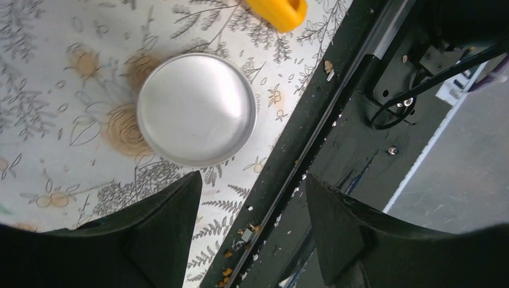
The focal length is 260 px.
Prompt: Relative to the hand, does the yellow scoop fall on the left or right?
[a] left
[b] right
Response: b

Prompt: If the hand keeps moving straight where it points, how far until the fingertips are level with the yellow scoop?
[a] 2.0 cm
[b] 5.5 cm
[c] 9.1 cm
[d] 3.4 cm
Response: c

